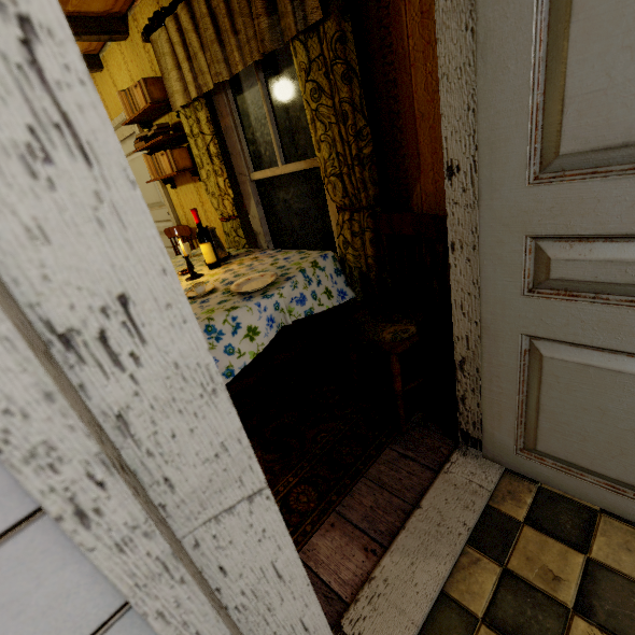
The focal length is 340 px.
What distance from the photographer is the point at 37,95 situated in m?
0.29

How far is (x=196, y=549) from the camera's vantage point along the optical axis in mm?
469

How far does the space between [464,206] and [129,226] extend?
1.17 metres

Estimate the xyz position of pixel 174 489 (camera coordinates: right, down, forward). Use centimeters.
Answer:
(-18, 22, 43)

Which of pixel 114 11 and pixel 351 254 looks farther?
pixel 114 11

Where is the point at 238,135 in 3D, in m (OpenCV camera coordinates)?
(-0.64, -1.46, 2.79)

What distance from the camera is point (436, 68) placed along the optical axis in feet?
5.36

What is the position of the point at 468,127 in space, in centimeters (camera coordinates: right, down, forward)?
(48, -60, 112)

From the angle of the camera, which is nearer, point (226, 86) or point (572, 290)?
point (572, 290)

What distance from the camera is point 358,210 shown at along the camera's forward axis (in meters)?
2.11

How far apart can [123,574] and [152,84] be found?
361 centimetres

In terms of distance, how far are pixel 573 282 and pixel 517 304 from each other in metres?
0.18

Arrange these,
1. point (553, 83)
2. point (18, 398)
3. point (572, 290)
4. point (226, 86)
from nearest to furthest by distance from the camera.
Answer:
point (18, 398), point (553, 83), point (572, 290), point (226, 86)

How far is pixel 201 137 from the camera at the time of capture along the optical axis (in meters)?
2.78

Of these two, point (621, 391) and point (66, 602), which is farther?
point (621, 391)

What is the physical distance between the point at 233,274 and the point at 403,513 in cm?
181

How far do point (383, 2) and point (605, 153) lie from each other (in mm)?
1361

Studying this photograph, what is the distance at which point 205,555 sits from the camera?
481 mm

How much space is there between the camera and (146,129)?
370cm

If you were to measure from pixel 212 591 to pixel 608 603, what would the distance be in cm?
140

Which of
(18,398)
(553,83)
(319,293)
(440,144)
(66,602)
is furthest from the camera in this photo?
(319,293)

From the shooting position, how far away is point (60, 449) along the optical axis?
290 mm

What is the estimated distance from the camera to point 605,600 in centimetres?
115
